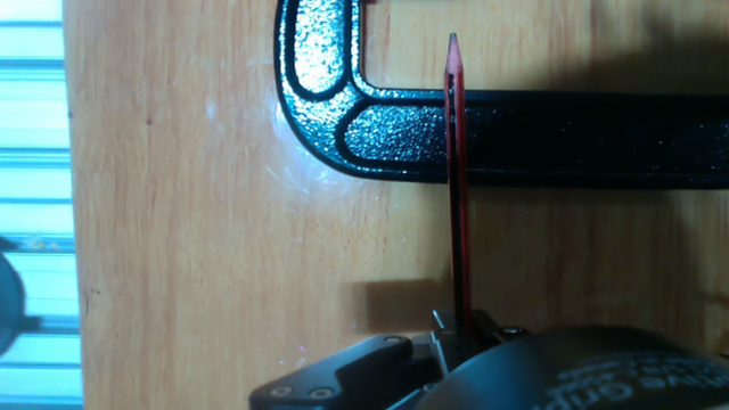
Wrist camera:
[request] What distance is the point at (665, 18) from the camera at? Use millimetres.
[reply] 255 millimetres.
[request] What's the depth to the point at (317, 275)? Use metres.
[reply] 0.271 metres.
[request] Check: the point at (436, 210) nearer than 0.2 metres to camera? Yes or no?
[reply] No.
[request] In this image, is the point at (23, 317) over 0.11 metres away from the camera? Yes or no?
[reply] Yes.
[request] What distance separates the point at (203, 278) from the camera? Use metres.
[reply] 0.273 metres.
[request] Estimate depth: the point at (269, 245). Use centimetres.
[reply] 27.0 centimetres.
